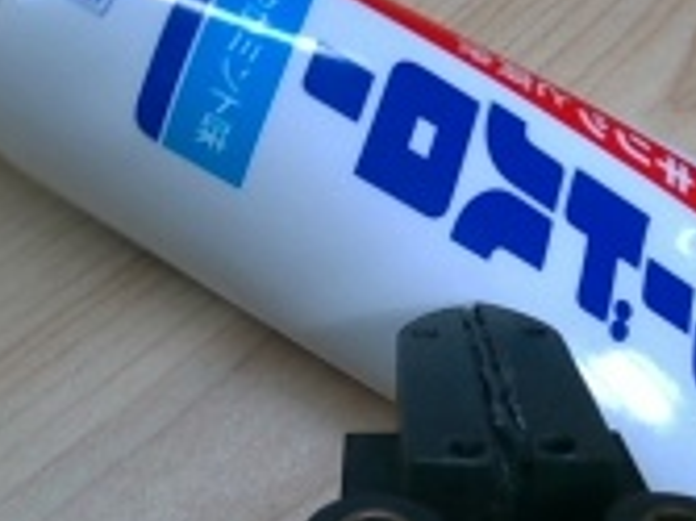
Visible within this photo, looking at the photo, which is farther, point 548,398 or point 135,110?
point 135,110

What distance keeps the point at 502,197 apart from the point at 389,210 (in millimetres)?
17

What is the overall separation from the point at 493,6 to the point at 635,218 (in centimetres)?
7.3

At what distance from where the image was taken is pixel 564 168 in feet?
0.324

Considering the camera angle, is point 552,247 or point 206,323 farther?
point 206,323

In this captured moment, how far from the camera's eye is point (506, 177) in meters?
0.103

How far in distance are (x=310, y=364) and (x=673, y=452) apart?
5.3 centimetres

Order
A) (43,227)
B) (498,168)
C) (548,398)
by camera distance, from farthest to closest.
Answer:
(43,227) > (498,168) > (548,398)

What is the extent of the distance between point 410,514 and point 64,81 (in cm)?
7.2

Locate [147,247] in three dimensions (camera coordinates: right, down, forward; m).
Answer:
(-0.027, -0.001, 0.125)

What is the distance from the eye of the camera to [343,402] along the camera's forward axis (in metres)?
0.124

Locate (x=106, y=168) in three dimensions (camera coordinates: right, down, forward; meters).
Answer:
(-0.031, -0.011, 0.117)

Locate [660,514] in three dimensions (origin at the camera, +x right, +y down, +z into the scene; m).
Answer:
(0.025, 0.021, 0.071)

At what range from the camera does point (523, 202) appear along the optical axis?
0.319 feet

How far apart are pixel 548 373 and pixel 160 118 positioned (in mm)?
57

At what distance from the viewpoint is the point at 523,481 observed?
2.95 inches

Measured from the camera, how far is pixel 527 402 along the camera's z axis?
0.081 m

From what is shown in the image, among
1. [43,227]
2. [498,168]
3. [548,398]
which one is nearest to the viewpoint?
[548,398]

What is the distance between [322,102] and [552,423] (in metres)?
0.052

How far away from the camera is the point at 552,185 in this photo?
0.098 meters

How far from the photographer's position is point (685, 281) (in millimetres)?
97

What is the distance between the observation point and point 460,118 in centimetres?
11.6
